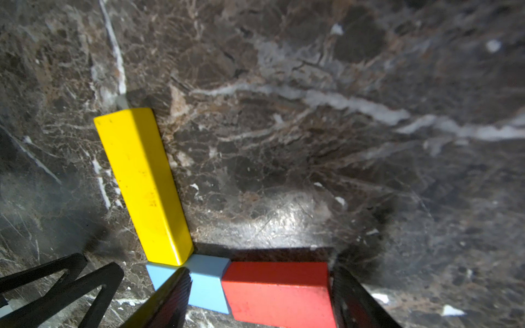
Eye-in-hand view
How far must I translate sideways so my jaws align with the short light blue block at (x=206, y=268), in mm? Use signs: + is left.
34
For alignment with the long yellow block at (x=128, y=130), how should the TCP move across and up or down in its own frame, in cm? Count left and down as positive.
[6.8, -6.2]
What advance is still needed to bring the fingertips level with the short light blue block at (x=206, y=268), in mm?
13
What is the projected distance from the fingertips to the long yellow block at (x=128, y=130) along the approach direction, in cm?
2.9
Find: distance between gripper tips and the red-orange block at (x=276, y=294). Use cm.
1.4
